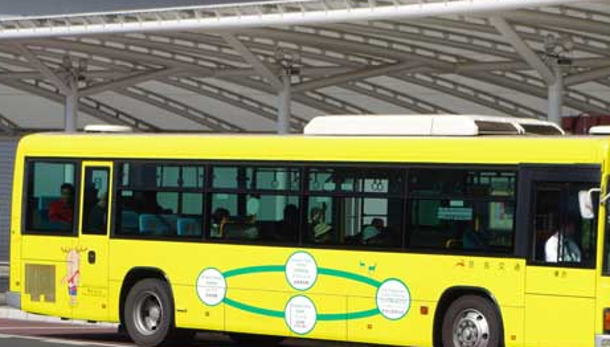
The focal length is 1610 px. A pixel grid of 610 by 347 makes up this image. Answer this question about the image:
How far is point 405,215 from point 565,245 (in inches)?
92.0

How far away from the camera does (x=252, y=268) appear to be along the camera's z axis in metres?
21.2

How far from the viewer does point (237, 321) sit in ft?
70.2

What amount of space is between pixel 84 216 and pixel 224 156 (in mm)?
2747

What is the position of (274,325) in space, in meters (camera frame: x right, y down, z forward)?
(-0.40, 1.98, 21.02)

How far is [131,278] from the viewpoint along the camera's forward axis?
22.9 meters

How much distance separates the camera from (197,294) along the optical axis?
21.9m

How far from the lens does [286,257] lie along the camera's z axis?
20.9m

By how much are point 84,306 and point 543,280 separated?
25.6 ft

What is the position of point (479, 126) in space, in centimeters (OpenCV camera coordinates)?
(214, -58, 1961)

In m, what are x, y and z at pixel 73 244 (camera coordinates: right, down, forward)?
(-3.34, 1.03, 23.43)

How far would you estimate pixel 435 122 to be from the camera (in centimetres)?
1967

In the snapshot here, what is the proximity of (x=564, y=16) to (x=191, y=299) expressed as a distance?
21.3ft

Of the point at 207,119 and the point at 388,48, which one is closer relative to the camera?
the point at 388,48

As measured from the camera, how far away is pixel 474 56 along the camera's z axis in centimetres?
2745

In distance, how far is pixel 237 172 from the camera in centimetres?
2162

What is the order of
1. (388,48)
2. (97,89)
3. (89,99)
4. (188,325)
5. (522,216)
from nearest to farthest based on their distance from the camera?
(522,216)
(188,325)
(388,48)
(97,89)
(89,99)

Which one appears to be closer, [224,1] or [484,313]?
[484,313]

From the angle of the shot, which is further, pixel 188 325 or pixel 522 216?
pixel 188 325

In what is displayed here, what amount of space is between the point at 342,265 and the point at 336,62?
9.46 meters

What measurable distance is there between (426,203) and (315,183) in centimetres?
183

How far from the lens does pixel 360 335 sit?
1999 cm

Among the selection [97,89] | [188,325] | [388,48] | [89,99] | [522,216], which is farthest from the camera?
[89,99]
